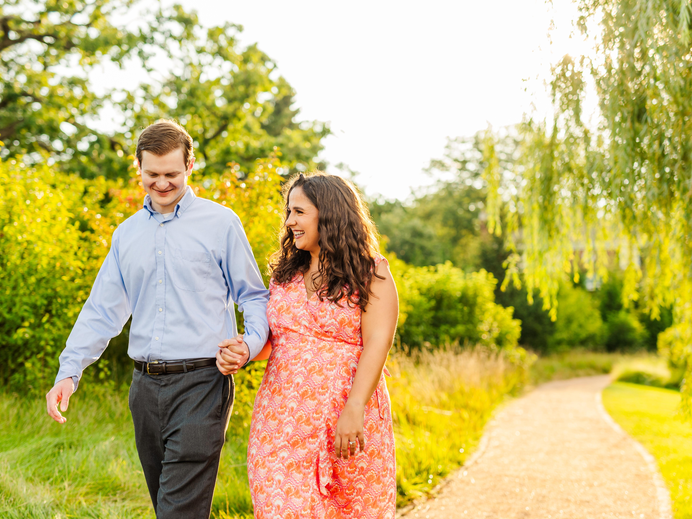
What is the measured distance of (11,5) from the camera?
11.9m

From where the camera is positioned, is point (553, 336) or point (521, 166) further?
point (553, 336)

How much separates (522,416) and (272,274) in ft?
24.7

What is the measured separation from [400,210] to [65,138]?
1972cm

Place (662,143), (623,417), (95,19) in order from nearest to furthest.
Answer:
(662,143)
(623,417)
(95,19)

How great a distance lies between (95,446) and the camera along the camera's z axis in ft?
14.3

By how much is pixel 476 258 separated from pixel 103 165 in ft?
43.6

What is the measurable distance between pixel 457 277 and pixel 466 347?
1.95 meters

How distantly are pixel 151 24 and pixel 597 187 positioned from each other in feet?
34.0

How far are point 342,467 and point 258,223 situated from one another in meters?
3.23

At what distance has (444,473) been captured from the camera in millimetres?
5261

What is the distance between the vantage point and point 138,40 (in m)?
11.7

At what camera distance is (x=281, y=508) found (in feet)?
7.02

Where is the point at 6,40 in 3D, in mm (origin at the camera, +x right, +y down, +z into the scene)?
(-7164, -4623, 11803)

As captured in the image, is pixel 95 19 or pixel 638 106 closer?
pixel 638 106

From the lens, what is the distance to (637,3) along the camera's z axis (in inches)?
163

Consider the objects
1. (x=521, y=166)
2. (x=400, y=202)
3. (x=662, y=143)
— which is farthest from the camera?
(x=400, y=202)

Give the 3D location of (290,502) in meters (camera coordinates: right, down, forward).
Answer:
(-0.21, 0.92, 2.14)

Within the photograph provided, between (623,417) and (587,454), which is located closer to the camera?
(587,454)

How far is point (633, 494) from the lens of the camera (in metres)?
5.04

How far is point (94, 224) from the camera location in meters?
5.64

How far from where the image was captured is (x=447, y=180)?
103ft

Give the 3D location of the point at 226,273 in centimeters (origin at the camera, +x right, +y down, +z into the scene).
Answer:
(-51, 6, 241)
